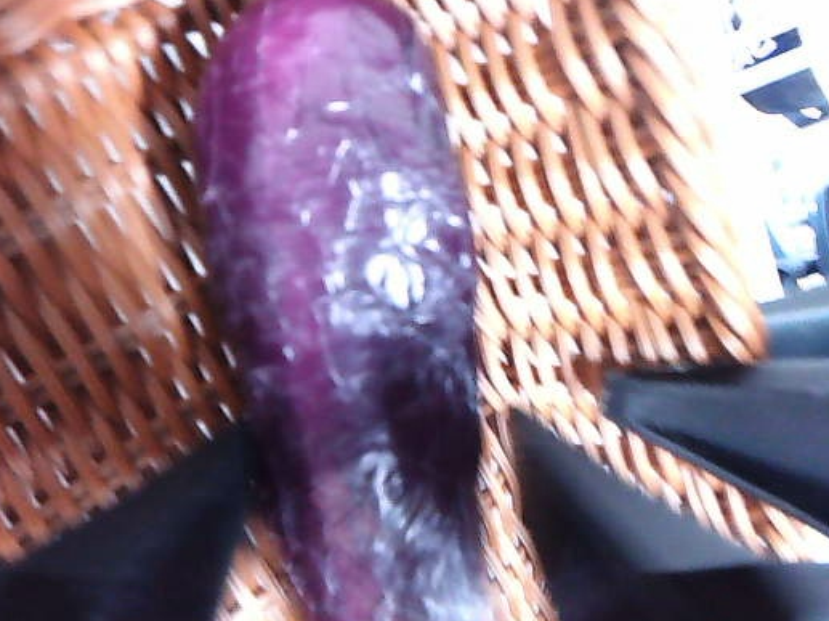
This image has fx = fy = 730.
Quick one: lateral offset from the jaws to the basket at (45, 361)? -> 58 mm left.
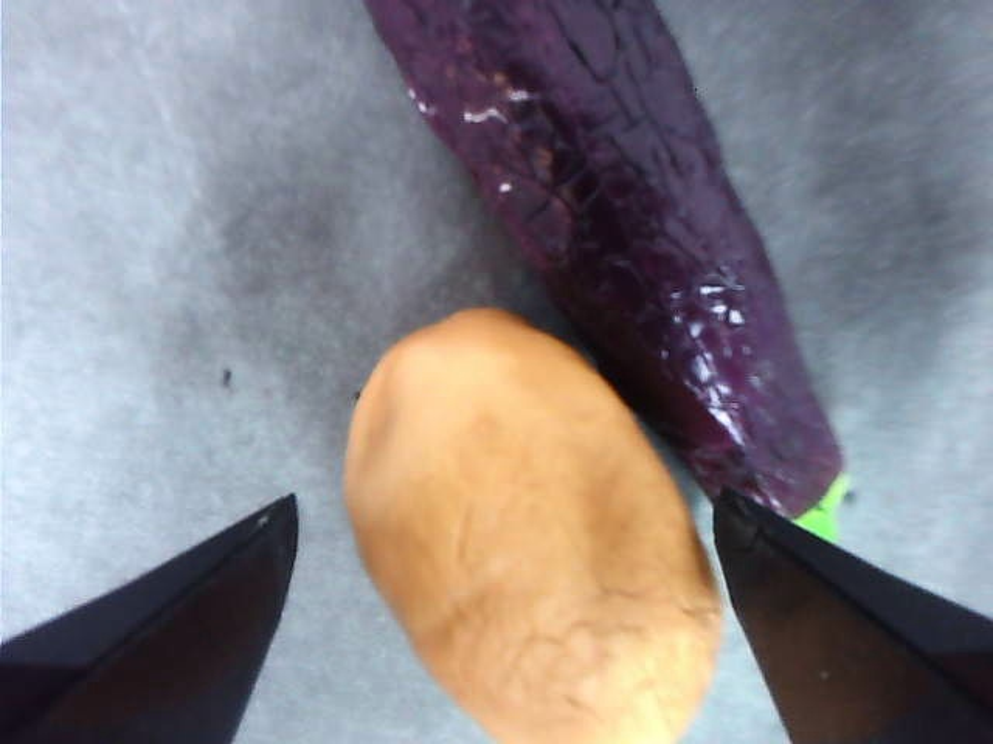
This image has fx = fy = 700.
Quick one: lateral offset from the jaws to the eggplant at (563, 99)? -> 10 mm right.
